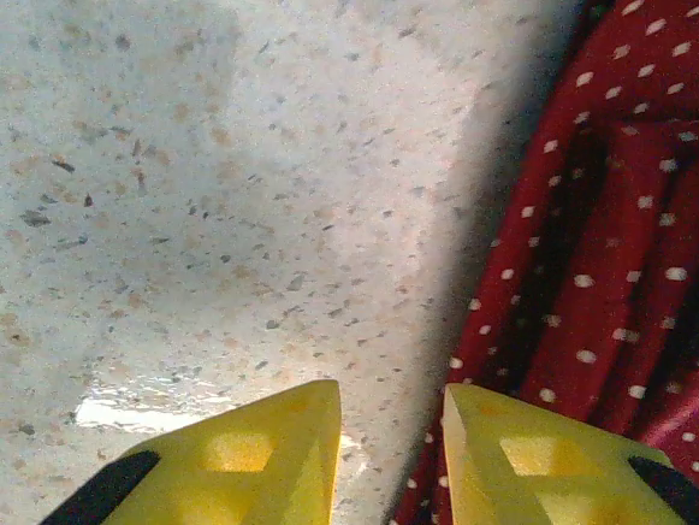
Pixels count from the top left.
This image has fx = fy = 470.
The move that takes the tool tip to the dotted cloth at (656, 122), in its own frame, is 6.5 cm to the right, 4.6 cm up and 4.8 cm forward.
